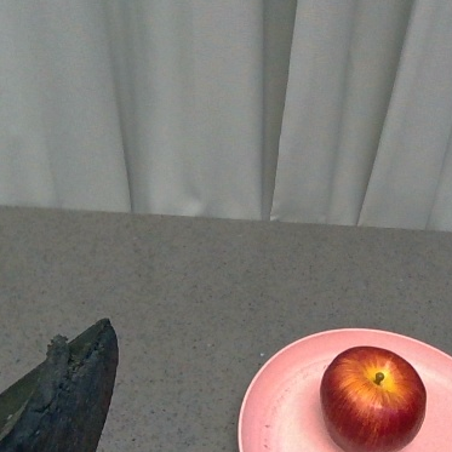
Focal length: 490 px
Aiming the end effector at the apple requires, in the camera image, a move down.
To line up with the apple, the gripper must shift right.
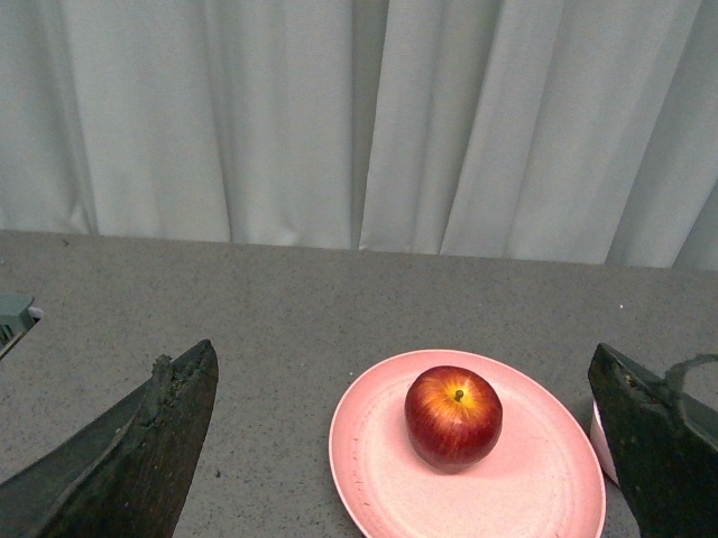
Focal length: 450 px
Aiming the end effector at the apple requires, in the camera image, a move down.
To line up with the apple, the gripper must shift right.
